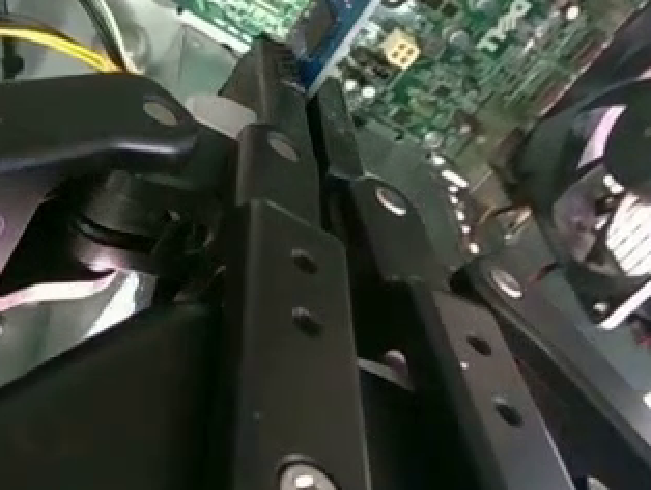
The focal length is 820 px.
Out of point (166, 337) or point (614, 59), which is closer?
point (166, 337)

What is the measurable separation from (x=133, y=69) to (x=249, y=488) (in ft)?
0.93

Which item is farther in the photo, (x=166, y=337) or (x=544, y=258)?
(x=544, y=258)

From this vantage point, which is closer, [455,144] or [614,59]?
[614,59]

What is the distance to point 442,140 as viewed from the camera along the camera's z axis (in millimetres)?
370

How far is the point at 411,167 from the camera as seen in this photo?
37.3cm

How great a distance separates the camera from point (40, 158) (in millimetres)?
91

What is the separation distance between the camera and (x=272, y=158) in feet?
0.39

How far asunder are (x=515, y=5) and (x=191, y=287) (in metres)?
0.27

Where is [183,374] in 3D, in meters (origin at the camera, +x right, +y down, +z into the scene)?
(-0.014, 0.012, 0.080)

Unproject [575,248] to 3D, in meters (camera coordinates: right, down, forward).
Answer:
(0.080, 0.000, 0.277)

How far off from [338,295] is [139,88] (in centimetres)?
4.5

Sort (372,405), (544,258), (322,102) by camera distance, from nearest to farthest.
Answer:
(372,405)
(322,102)
(544,258)

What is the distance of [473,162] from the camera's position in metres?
0.36

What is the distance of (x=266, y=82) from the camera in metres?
0.15

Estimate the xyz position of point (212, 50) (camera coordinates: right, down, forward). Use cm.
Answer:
(-4.7, -8.0, 33.1)

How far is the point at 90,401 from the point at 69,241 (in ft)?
0.13

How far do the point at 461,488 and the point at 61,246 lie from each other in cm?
5.8

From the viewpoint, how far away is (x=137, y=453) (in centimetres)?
7.0

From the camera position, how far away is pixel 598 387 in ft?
0.37

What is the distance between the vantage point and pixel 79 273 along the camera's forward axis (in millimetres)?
107

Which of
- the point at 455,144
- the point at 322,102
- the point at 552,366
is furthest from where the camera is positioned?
the point at 455,144

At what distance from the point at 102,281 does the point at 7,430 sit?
0.04m
